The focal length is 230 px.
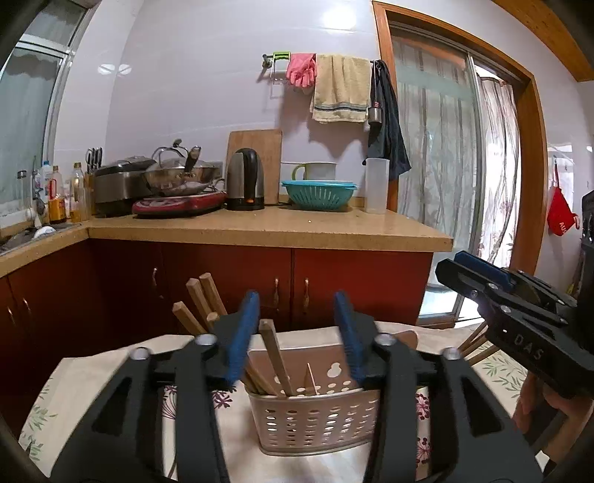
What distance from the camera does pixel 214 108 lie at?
967mm

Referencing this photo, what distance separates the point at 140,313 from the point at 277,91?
111.0 cm

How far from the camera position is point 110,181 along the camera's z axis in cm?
66.7

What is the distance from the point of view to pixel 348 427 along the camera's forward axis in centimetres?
17.8

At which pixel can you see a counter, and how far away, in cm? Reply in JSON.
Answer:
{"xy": [260, 227], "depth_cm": 55.2}

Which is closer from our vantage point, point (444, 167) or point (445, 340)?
point (445, 340)

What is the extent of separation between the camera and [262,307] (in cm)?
57.9

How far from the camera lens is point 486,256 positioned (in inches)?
48.90

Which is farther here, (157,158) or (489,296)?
(157,158)

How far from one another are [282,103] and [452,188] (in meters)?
1.13

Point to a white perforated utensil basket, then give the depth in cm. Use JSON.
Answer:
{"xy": [316, 420], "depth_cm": 16.4}

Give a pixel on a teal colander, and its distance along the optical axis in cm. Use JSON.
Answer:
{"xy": [319, 193], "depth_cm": 79.0}

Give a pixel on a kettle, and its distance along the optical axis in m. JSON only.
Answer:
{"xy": [245, 178], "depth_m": 0.772}

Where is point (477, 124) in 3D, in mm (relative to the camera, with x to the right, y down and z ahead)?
(1214, -772, 1023)

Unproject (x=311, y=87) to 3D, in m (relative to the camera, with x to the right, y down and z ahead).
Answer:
(0.068, -0.692, 0.876)

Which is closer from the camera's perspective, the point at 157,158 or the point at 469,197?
the point at 157,158

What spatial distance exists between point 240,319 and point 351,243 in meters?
0.43

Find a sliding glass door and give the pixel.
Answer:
(446, 186)

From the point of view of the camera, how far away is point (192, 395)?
2.03 inches

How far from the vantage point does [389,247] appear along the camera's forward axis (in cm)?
50.3

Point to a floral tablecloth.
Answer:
[93, 375]

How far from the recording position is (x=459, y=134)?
1.10 metres

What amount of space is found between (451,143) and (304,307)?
1.37m
